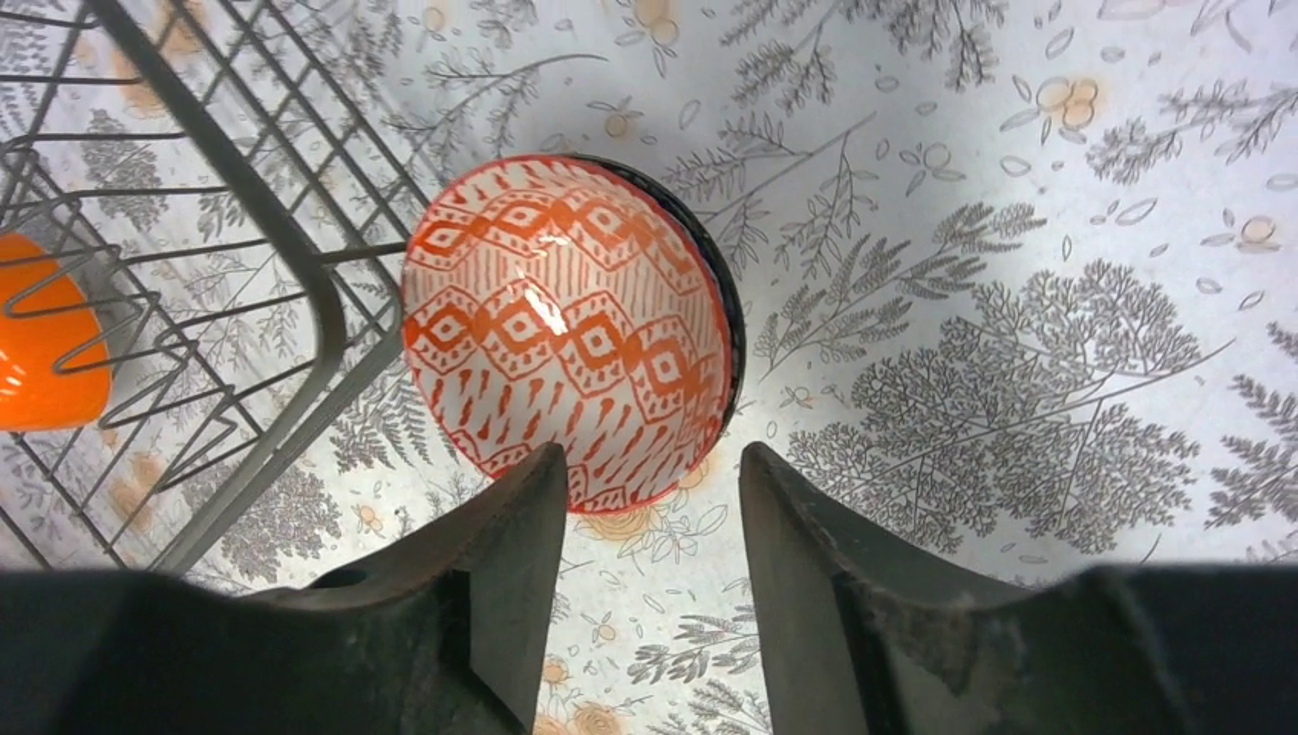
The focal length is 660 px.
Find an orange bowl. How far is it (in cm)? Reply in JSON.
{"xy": [51, 398], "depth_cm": 35.1}
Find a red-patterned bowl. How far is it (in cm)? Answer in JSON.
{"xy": [574, 328], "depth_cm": 16.7}
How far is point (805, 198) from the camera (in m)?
0.238
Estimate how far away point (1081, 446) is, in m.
0.232
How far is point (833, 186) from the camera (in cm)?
23.4
